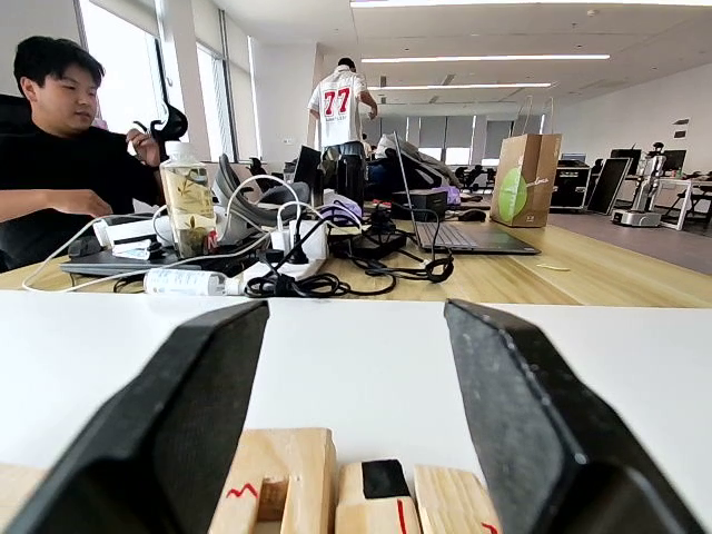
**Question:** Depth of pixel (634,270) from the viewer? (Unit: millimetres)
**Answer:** Around 605 mm.

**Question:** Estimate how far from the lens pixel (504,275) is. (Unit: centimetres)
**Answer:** That's 58.4 cm.

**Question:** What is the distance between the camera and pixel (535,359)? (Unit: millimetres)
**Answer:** Pixel (535,359) sits about 62 mm away.

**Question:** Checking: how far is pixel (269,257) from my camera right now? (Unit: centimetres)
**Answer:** Estimated at 54.5 cm.

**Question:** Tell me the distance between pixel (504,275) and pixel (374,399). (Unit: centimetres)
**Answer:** The distance is about 42.2 cm.

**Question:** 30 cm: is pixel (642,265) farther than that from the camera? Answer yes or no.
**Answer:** yes

